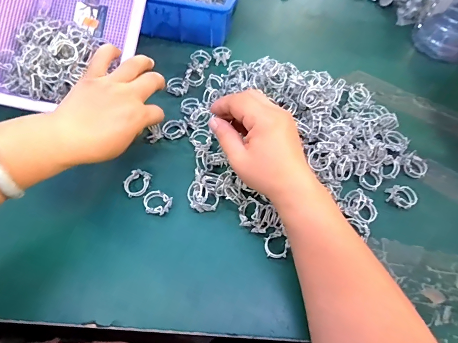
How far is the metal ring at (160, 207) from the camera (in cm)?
34.5
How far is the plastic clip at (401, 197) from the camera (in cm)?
37.0
